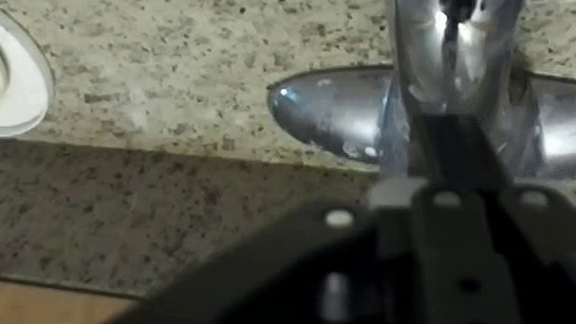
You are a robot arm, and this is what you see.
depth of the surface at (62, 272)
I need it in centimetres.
Approx. 34.0 cm
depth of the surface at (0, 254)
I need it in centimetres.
Approx. 35.1 cm
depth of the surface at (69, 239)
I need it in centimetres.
Approx. 35.1 cm
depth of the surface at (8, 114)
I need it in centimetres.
Approx. 37.9 cm
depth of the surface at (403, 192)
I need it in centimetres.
Approx. 14.4 cm
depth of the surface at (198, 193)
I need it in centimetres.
Approx. 35.9 cm
